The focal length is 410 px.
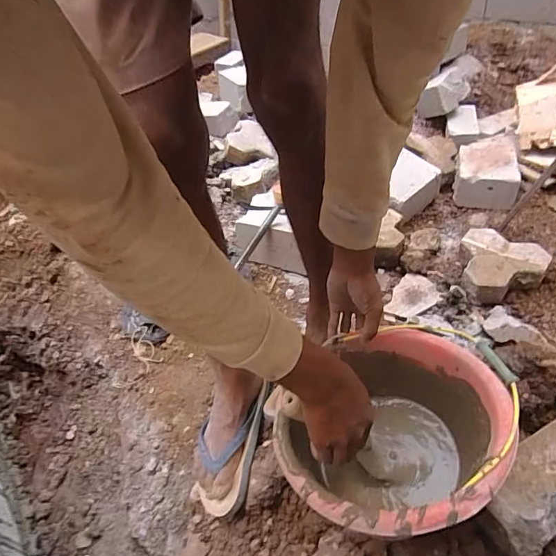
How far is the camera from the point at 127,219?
0.924 ft

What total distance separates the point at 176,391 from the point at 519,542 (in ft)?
2.05

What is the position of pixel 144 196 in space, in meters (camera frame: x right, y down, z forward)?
(-0.090, -0.054, 0.293)

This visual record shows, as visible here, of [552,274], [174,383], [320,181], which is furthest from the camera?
[552,274]

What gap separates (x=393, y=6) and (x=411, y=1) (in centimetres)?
1.3

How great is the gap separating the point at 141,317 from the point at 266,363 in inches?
27.74

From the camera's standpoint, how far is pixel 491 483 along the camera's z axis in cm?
40.6

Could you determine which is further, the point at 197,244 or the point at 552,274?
the point at 552,274

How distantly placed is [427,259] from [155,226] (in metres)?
0.86

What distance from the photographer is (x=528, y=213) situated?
111.1 centimetres

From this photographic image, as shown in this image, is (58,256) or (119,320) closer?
(119,320)

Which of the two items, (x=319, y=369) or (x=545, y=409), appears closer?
(x=319, y=369)

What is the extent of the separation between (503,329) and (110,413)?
0.86 m

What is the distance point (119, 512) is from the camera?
81.6 cm

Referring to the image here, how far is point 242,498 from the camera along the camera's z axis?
0.61 m

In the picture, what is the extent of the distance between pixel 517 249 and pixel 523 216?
0.872 ft

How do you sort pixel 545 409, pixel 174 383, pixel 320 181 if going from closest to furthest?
1. pixel 320 181
2. pixel 545 409
3. pixel 174 383

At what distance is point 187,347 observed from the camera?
912 millimetres

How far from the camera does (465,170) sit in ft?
3.73

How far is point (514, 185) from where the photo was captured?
3.619 ft

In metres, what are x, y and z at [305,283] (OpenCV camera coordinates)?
(0.068, 0.017, 0.969)

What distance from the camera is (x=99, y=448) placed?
35.58 inches

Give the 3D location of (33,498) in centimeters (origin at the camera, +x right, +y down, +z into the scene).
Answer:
(-51.5, 47.2, 89.4)
